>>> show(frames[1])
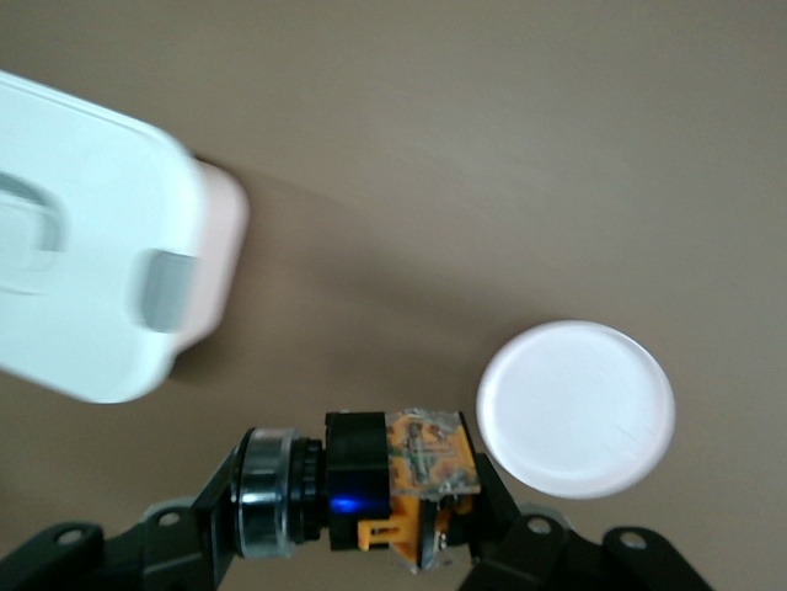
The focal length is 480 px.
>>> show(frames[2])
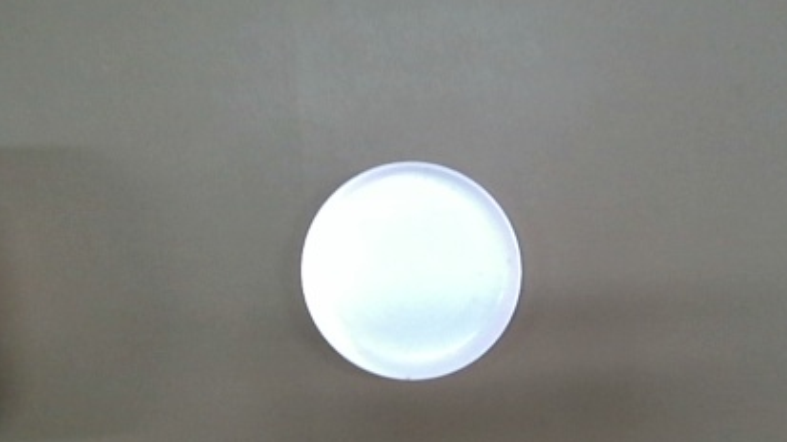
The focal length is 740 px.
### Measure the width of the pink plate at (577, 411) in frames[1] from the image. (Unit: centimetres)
19.3 cm

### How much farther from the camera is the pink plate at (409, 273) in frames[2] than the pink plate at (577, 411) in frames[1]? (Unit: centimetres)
14.6 cm

